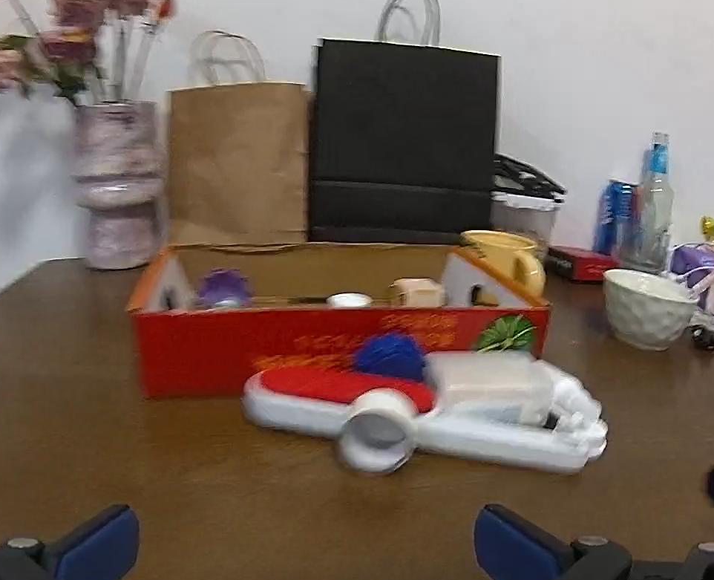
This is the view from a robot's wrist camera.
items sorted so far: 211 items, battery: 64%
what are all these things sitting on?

a dark brown table

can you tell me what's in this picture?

an open red box with small items sits behind a white and red object, a white ring and a blue ball, with paper bags, a flower vase, a yellow mug, a bowl and a bottle around it.

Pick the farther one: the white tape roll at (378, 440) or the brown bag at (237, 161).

The brown bag

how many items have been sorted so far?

211 items

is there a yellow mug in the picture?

yes, there is

